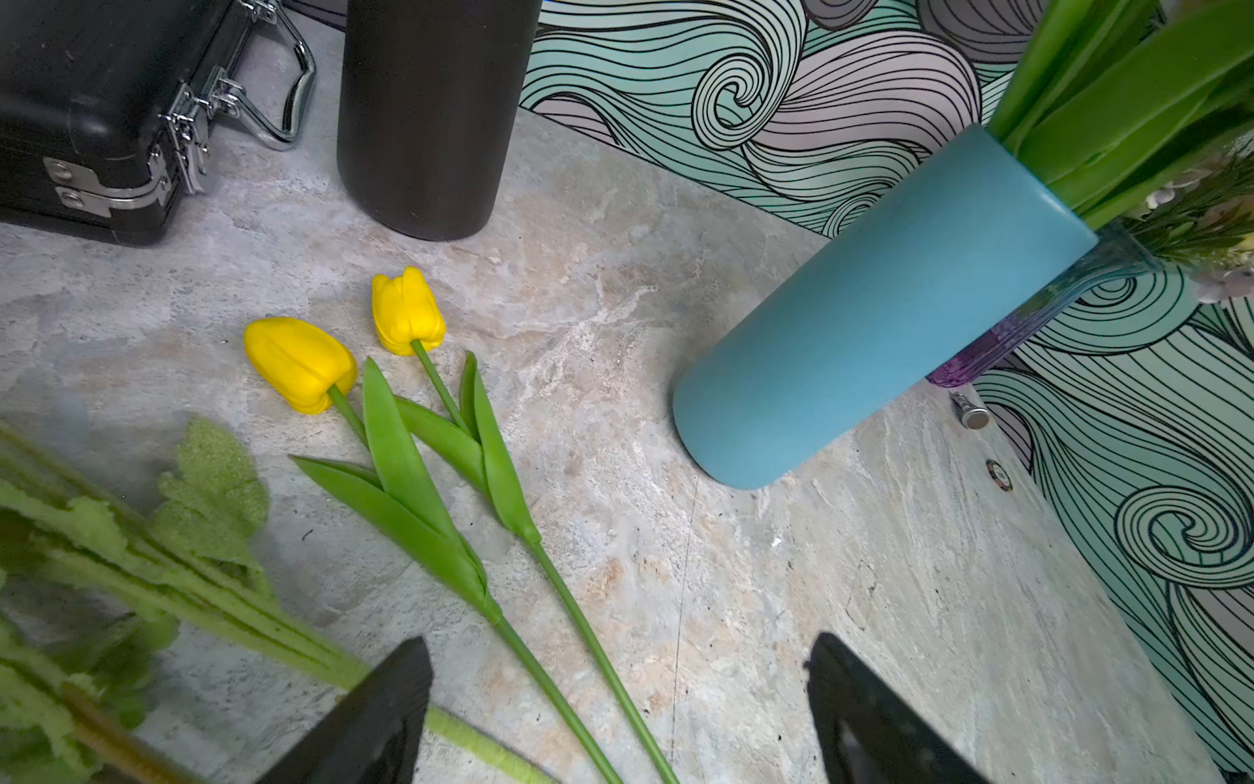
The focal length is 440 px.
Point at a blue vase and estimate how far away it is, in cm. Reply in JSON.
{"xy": [964, 240], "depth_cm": 18.7}
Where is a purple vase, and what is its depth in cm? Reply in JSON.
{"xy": [1121, 259], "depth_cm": 44.8}
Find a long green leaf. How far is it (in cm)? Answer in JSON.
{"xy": [394, 453], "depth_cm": 20.1}
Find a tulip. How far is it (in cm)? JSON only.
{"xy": [298, 357], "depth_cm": 19.6}
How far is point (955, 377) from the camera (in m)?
0.59
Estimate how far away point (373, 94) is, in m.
0.24
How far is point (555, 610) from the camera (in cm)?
22.6
